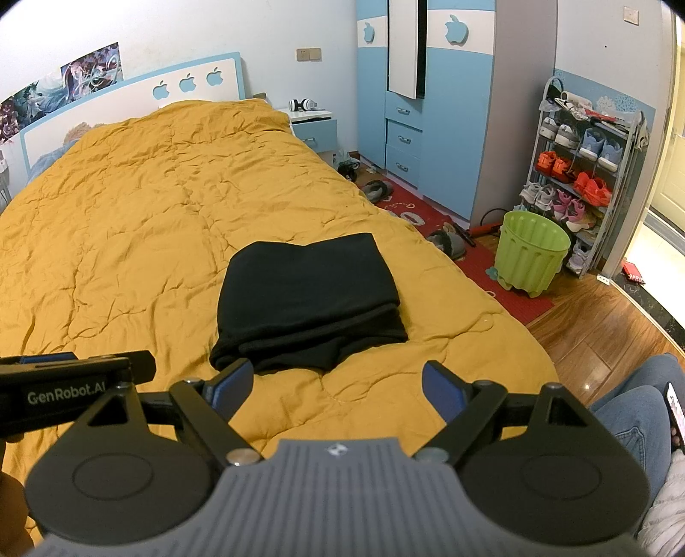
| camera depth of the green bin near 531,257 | 105.4cm |
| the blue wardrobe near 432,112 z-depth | 138.7cm |
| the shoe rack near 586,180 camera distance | 101.8cm |
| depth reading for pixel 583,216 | 112.9cm |
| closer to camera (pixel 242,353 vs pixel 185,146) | pixel 242,353 |
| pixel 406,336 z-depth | 35.3cm |
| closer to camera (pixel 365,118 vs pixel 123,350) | pixel 123,350 |
